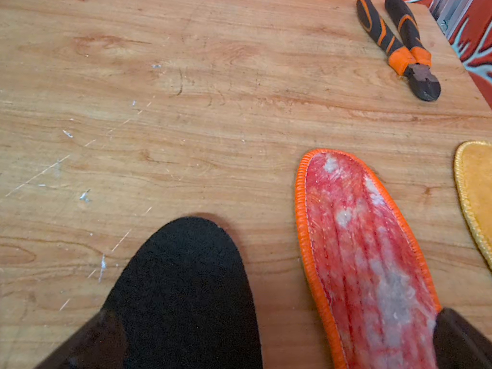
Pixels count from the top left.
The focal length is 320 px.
The axial distance from the jaws to the black insole is 0.049 m.
The left-right offset of the black insole with respect to the end effector is 0.048 m left.
